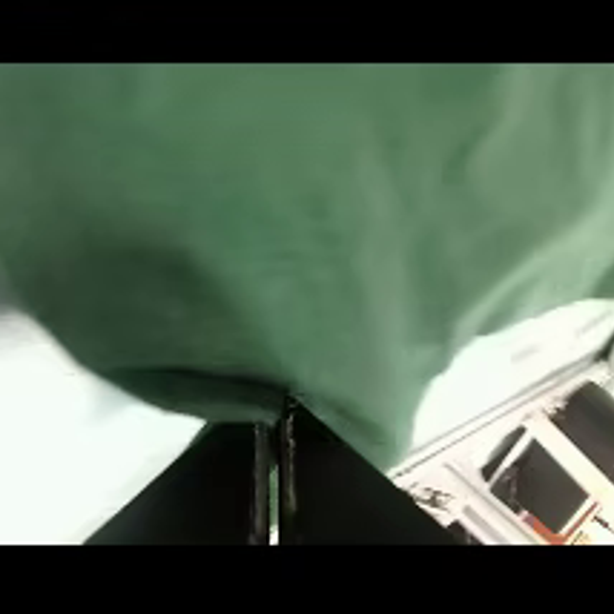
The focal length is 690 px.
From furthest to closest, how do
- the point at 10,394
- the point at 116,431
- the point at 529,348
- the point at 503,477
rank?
1. the point at 503,477
2. the point at 529,348
3. the point at 116,431
4. the point at 10,394

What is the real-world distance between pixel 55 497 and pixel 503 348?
1.030ft

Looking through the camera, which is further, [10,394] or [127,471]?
[127,471]

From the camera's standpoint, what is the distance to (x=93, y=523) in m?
0.216

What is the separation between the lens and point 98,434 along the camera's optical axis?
0.623 feet

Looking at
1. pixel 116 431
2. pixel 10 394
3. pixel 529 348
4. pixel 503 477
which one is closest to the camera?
pixel 10 394

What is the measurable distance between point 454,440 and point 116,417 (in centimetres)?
33.0

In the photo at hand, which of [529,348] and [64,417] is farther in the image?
[529,348]

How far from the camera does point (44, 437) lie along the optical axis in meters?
0.173

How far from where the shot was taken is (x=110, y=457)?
0.657 ft

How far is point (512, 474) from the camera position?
624 millimetres

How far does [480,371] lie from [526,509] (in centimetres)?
27.2

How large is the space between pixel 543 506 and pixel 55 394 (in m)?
0.553

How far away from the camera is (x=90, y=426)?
18.4cm

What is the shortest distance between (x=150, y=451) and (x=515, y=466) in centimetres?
47.5

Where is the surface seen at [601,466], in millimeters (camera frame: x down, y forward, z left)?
(134, 588, -248)

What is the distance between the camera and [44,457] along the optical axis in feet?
0.585

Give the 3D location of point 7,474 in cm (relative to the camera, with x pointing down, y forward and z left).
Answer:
(4.3, 17.2, 7.6)

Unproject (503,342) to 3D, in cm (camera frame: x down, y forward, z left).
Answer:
(2.2, 42.8, -12.1)

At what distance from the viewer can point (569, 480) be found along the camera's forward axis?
0.588m

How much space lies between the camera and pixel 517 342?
0.455 metres
